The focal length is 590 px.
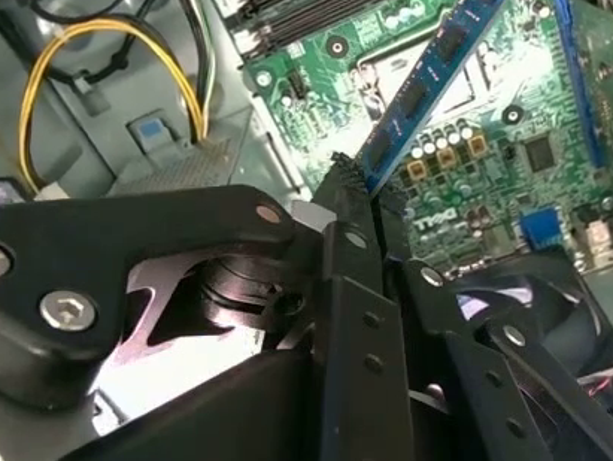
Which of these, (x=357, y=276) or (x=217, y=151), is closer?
(x=357, y=276)

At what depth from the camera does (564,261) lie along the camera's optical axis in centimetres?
30.1

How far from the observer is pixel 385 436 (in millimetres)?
71

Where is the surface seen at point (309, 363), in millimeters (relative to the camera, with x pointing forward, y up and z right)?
(87, -20, 0)

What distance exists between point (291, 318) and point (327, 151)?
0.24m

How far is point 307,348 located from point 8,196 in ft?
0.51

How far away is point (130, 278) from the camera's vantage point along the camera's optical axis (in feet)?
0.29

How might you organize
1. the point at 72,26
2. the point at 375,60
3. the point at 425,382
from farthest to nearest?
the point at 375,60 → the point at 72,26 → the point at 425,382

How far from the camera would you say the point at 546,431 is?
0.10 meters

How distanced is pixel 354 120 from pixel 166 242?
25.6 centimetres

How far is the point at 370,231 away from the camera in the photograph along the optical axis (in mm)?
132

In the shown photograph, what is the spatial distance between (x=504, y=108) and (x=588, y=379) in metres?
0.16

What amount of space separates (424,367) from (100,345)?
0.180 ft

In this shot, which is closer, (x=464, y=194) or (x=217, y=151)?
(x=217, y=151)

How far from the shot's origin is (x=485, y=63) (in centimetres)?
31.3

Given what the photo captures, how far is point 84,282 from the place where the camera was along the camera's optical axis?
78 millimetres

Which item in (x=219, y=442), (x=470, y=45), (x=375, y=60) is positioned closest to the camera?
(x=219, y=442)

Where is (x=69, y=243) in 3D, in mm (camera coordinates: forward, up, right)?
(83, -2, -33)

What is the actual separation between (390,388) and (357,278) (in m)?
0.03

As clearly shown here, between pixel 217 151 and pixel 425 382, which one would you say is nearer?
pixel 425 382

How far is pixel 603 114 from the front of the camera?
0.962 ft

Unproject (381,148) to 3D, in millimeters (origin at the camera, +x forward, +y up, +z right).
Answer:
(163, 22, 20)

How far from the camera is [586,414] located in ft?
0.33
